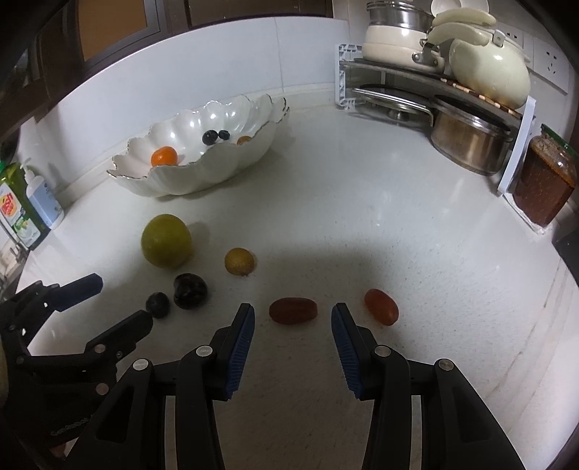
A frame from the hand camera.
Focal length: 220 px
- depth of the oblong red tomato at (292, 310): 5.5 in
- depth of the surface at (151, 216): 9.4 in
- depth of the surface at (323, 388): 4.6 in
